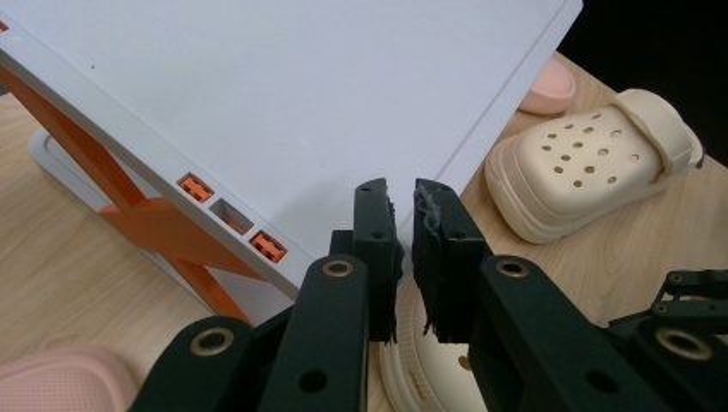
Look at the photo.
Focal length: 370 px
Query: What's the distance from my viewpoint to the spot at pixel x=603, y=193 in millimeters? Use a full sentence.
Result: Measured from the camera, the spot at pixel x=603, y=193 is 305mm away.
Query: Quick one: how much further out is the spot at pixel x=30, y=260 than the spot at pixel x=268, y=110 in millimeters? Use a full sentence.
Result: From the viewpoint, the spot at pixel x=30, y=260 is farther than the spot at pixel x=268, y=110 by approximately 124mm.
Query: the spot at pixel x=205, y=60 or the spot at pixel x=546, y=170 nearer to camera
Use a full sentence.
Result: Between the spot at pixel x=205, y=60 and the spot at pixel x=546, y=170, the lens is nearest to the spot at pixel x=205, y=60.
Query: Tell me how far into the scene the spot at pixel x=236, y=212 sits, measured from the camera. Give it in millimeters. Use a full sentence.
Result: The spot at pixel x=236, y=212 is at a depth of 97mm.
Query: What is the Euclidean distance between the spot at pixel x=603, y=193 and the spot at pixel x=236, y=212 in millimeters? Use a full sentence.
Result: In the real scene, the spot at pixel x=603, y=193 and the spot at pixel x=236, y=212 are separated by 311mm, point to point.
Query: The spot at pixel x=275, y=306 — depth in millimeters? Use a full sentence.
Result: The camera is separated from the spot at pixel x=275, y=306 by 258mm.
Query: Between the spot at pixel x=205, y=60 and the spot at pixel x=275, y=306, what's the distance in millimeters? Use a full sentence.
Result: The straight-line distance between the spot at pixel x=205, y=60 and the spot at pixel x=275, y=306 is 183mm.
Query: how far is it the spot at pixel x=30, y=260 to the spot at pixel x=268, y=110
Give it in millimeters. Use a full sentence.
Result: The straight-line distance between the spot at pixel x=30, y=260 and the spot at pixel x=268, y=110 is 231mm.
